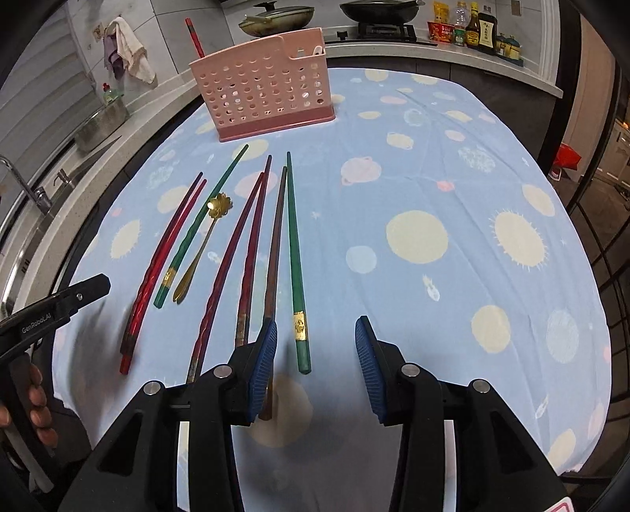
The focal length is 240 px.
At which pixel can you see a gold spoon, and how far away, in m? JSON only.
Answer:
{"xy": [186, 283], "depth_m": 0.190}

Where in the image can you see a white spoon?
(317, 50)

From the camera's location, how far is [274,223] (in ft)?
0.686

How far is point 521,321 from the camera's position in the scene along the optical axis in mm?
128

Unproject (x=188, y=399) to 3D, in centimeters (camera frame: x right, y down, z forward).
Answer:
(-4.4, 4.7, 6.7)

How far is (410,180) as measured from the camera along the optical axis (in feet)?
0.706

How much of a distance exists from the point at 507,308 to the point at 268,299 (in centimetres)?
17.7

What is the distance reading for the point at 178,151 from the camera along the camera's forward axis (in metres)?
0.340

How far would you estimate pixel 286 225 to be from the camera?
0.206 metres

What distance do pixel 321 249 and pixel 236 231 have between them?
3.14 inches

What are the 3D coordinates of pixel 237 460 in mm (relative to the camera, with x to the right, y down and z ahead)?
(-50, 122, 110)

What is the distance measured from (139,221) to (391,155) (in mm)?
323

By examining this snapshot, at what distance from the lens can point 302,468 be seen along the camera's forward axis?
10.5 centimetres

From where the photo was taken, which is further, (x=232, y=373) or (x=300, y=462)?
(x=300, y=462)

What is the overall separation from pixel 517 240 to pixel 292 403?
0.737 feet

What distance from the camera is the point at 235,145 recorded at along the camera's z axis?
1.015 feet

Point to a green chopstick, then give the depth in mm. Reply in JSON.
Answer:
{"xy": [295, 268], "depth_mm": 181}

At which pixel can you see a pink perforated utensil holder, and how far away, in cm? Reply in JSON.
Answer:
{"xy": [267, 94], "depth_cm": 26.8}

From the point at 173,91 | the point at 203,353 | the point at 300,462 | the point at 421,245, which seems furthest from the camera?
the point at 173,91

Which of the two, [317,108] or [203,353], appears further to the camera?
[317,108]

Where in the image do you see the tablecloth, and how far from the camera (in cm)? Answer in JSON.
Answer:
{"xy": [452, 236], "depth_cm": 17.6}

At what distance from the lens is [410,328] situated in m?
0.144
